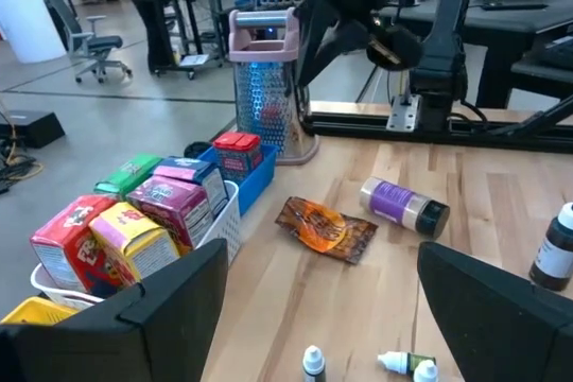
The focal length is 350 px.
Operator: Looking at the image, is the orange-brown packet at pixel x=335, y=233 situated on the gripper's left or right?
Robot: To center on the orange-brown packet at pixel x=335, y=233, the arm must translate right.
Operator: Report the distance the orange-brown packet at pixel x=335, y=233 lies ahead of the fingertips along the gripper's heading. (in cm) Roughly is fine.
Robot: Looking down the gripper's axis, the fingertips are behind the orange-brown packet at pixel x=335, y=233 by 31 cm.
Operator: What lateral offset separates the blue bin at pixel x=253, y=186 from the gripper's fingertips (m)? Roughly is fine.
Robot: To line the gripper up with the blue bin at pixel x=253, y=186, it needs to move 0.07 m to the left.
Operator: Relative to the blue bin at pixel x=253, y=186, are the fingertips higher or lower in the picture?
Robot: The fingertips are lower in the picture.
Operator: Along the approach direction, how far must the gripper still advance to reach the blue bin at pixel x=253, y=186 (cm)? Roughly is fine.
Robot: Only counting the approach direction, the blue bin at pixel x=253, y=186 is forward of the fingertip plane by 39 cm.
